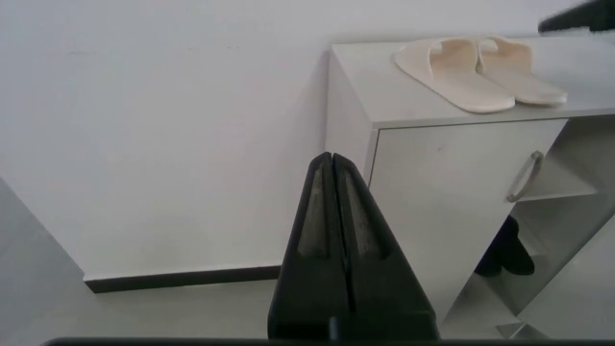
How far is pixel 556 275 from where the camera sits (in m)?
0.527

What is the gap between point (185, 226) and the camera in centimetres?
59.3

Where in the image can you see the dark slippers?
(507, 258)

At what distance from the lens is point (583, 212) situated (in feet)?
1.591

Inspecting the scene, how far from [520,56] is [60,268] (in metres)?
0.933

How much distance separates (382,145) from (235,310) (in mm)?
543

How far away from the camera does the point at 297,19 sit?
37.5cm

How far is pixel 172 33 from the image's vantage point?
37.0 centimetres

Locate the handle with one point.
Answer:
[524,176]

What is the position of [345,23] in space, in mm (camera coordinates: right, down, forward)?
(47, -190, 385)

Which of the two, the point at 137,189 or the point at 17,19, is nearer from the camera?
the point at 17,19

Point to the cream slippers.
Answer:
[480, 72]

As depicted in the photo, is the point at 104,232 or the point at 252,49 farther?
the point at 104,232

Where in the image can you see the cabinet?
(442, 211)

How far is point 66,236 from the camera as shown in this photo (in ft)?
1.899

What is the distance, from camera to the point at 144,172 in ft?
1.640

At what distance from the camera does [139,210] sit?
553 millimetres

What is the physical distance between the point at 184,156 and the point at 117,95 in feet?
0.399

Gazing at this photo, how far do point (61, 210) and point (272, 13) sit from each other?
0.484 m

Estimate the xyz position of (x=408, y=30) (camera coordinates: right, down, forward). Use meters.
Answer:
(0.130, -0.189, 0.400)

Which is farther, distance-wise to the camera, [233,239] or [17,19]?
[233,239]
